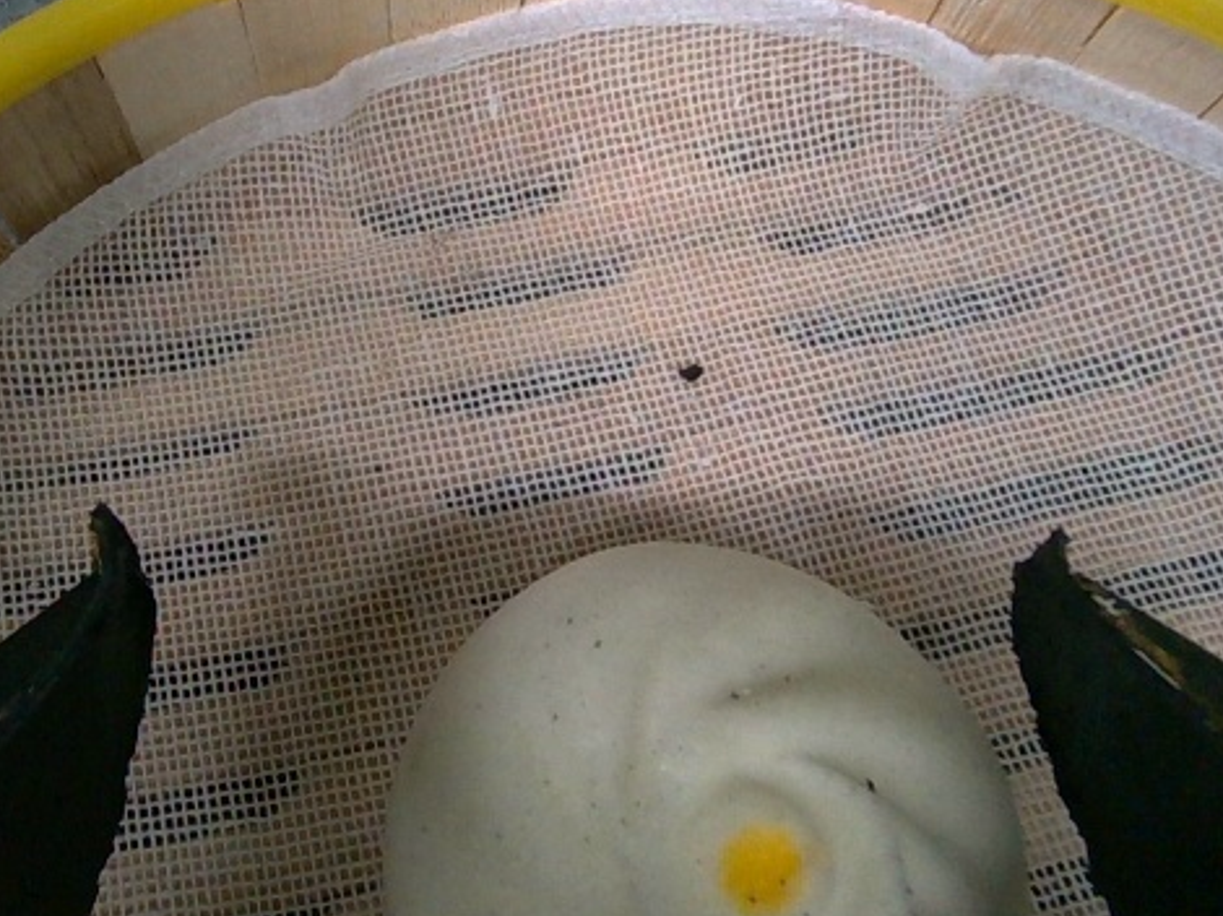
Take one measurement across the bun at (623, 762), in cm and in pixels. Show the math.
Actual size ≈ 5.2 cm
Opposite edges: (399, 762), (997, 762)
Size in the image = 997 - 399 = 598 px
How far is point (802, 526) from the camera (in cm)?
12.3
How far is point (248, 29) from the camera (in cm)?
11.5
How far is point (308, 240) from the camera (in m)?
0.132
